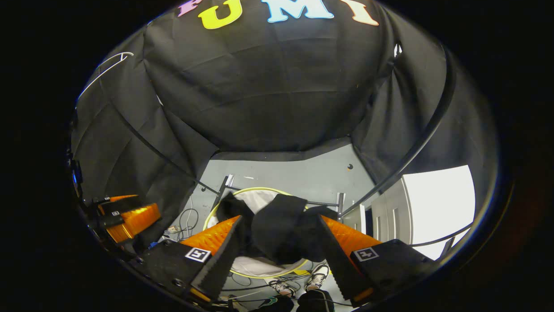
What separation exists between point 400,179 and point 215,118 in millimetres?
991

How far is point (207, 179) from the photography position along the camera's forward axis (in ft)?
3.28

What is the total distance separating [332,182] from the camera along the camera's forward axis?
941 mm

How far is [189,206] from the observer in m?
0.87

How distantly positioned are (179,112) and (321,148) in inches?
43.96

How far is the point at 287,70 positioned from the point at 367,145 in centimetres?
79.6

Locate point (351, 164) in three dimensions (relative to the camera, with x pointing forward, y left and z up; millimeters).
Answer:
(1000, -574, -69)

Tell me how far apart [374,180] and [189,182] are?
1399mm

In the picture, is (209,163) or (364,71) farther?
(209,163)

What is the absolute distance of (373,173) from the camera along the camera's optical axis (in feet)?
2.82

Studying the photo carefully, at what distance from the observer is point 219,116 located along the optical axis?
0.84 meters

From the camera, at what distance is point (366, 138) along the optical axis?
0.91 m

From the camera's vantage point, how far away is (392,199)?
0.31 metres

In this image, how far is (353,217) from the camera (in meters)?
0.53

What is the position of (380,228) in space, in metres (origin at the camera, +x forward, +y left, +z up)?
(0.341, -0.359, -0.284)

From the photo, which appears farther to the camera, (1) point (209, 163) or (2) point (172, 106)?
(1) point (209, 163)

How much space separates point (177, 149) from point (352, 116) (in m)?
1.25

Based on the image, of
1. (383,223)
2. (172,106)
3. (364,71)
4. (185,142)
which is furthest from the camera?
(185,142)

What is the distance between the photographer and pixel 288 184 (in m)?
0.95

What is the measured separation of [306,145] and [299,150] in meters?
0.07

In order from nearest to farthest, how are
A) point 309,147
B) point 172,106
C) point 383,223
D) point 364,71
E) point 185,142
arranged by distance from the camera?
1. point 383,223
2. point 364,71
3. point 172,106
4. point 185,142
5. point 309,147

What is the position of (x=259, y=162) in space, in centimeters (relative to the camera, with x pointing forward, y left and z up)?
(106.1, 13.3, -5.3)
